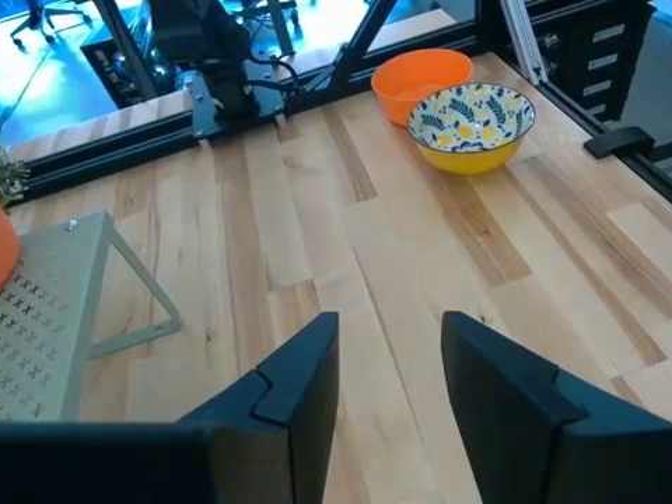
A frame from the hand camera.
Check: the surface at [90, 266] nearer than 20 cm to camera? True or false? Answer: false
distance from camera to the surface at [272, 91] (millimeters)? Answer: about 617 mm
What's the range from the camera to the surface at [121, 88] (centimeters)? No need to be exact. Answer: about 235 cm
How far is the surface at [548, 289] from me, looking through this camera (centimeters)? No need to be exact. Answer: about 35 cm
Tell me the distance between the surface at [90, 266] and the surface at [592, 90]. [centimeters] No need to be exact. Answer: about 72 cm
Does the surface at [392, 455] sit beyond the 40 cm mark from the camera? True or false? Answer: false
